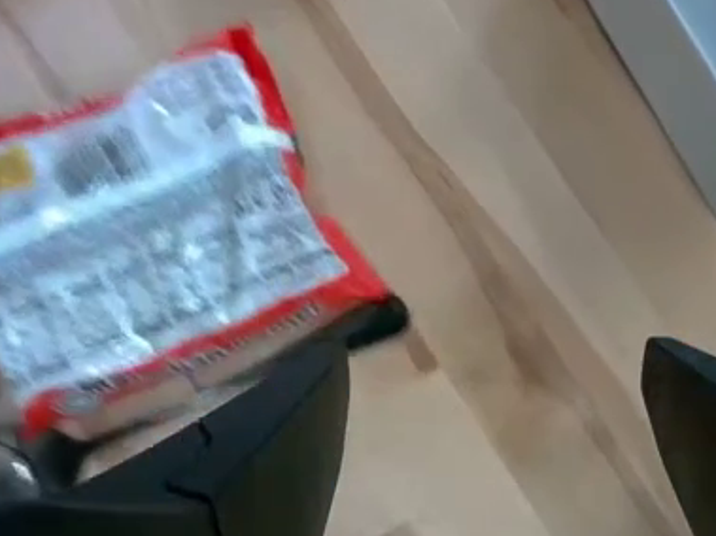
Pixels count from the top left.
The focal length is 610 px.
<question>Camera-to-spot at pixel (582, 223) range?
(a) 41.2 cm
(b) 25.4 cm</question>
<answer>b</answer>
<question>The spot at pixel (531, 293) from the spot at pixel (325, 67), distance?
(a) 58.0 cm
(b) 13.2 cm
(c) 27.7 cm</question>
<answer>b</answer>
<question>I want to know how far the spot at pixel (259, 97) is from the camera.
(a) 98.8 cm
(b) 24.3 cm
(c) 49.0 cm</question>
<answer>b</answer>
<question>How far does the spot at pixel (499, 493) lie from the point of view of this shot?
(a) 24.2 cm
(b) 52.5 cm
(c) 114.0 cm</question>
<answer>a</answer>
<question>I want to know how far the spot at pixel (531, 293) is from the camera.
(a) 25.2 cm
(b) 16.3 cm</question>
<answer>a</answer>
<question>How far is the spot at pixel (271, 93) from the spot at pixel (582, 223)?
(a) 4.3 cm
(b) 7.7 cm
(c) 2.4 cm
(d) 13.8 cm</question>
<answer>d</answer>
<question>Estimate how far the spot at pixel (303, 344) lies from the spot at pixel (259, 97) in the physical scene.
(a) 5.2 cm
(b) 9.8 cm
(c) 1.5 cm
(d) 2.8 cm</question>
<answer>b</answer>
